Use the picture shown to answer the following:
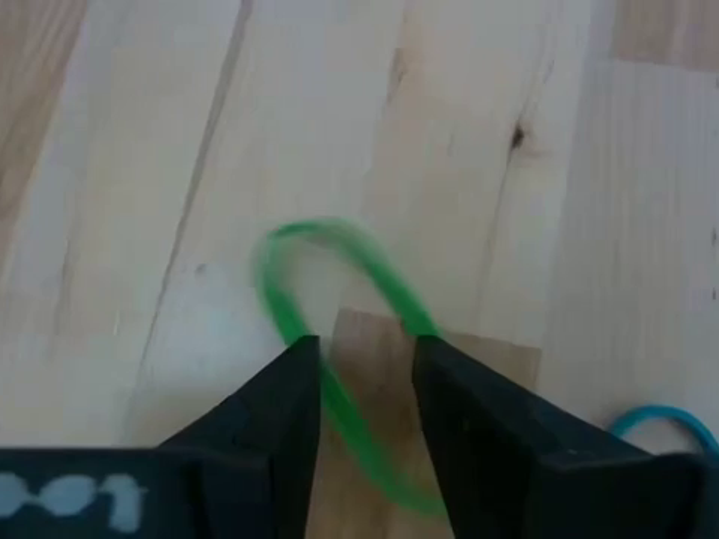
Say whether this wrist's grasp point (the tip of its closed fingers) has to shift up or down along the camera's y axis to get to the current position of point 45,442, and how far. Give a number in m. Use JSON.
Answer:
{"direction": "down", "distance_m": 0.020}

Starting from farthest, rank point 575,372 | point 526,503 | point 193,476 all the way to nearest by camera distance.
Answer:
point 575,372, point 526,503, point 193,476

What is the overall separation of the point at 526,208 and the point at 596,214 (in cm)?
1.5

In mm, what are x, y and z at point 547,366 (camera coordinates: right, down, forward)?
(40, 21, 105)

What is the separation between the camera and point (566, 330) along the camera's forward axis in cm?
10.7

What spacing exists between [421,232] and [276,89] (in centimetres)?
5.1

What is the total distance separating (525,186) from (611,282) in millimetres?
28

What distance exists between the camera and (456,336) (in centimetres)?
10.7

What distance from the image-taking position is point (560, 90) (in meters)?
0.116

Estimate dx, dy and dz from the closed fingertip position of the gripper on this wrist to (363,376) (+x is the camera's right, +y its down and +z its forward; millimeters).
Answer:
(-3, 3, -3)

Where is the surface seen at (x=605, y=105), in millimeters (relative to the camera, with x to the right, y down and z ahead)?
(57, -38, 115)

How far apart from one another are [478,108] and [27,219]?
0.114m

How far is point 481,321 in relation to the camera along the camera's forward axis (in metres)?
0.108

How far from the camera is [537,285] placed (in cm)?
10.8

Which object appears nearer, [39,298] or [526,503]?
[526,503]

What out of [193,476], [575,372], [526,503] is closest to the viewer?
[193,476]

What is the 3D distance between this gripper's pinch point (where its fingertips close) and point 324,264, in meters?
0.024

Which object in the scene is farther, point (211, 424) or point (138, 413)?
point (138, 413)

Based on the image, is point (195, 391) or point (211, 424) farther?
point (195, 391)

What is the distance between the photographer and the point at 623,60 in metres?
0.117

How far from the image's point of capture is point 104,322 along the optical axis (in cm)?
11.1

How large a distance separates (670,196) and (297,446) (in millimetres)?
97

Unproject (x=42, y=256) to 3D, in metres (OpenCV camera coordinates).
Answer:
(-0.078, -0.003, 0.114)

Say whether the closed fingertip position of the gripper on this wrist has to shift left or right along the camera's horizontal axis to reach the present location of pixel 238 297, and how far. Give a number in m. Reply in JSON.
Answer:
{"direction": "left", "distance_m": 0.031}

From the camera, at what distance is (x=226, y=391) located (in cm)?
10.7

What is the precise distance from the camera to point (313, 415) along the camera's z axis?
0.086 meters
